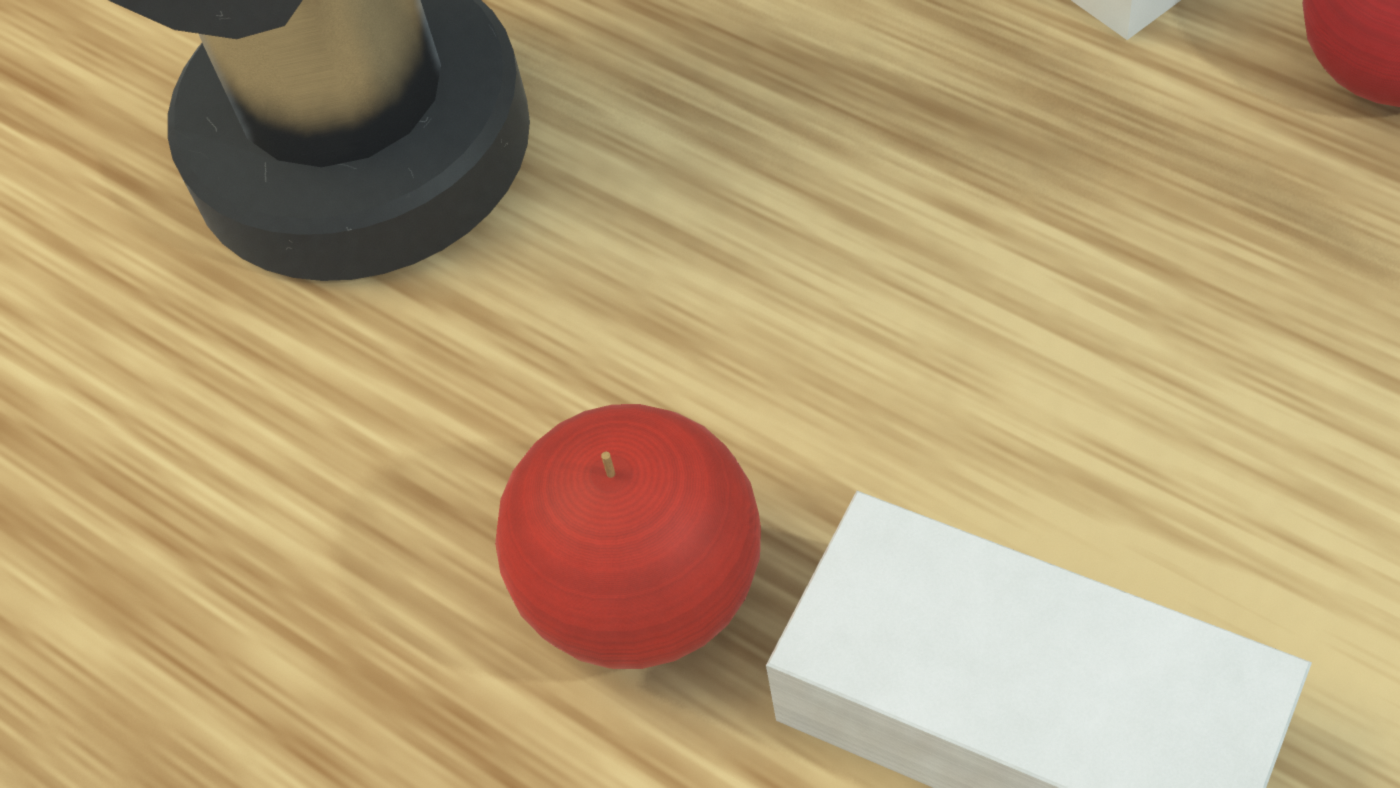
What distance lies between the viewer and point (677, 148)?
697 mm

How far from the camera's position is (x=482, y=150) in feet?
2.180

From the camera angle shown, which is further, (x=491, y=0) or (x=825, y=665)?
(x=491, y=0)

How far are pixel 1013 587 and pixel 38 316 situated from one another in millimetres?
369

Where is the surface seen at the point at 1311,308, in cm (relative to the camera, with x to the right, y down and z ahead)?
(20.3, -2.8, 63.0)

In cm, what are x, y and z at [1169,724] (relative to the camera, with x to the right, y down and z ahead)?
(12.7, 9.0, 51.4)

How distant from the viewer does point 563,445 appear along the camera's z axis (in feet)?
1.804

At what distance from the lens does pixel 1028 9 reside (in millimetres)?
716

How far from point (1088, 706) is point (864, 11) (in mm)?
312

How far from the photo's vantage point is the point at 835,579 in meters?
0.549

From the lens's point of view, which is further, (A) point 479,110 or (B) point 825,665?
(A) point 479,110

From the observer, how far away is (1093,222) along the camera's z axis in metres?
0.659

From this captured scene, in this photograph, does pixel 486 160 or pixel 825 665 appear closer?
pixel 825 665

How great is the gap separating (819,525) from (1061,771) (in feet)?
0.417

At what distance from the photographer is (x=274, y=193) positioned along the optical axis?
66.0 cm

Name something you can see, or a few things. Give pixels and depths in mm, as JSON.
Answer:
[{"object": "box", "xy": [1018, 669], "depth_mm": 528}]

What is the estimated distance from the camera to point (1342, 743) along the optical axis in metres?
0.549

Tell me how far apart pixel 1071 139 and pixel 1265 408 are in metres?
0.128
